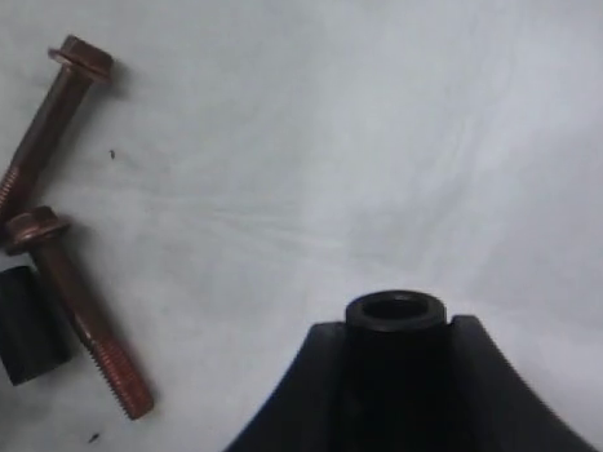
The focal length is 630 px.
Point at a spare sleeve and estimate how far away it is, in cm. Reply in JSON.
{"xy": [16, 319], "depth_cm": 19.8}
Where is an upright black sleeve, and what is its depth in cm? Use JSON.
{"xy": [397, 398], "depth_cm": 10.2}
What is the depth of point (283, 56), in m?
0.218
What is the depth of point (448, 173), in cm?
21.9
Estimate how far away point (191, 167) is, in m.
0.215
